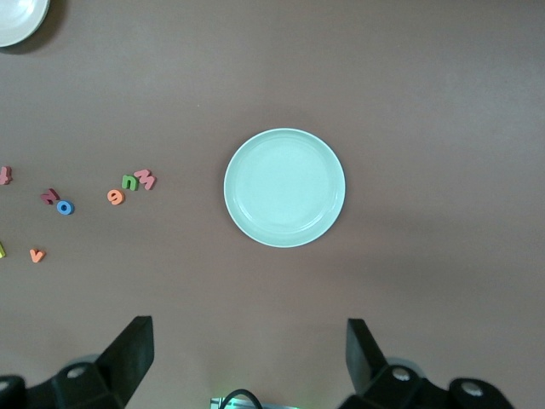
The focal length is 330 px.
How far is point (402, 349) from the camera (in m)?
0.632
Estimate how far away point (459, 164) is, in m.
0.545
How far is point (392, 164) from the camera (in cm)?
54.7
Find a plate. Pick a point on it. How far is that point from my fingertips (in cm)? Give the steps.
Where the fingertips would meet: pixel (252, 325), depth ~ 16.4 cm
Plate: pixel (284, 176), depth ~ 55.3 cm
Ahead = object depth - fingertip depth = 55.3 - 16.4 = 38.9 cm
Right of the fingertips ~ 2.8 cm
Down from the fingertips ~ -10.8 cm
Distance = sqrt(ahead**2 + right**2 + down**2) = sqrt(38.9**2 + 2.8**2 + (-10.8)**2) = 40.5 cm
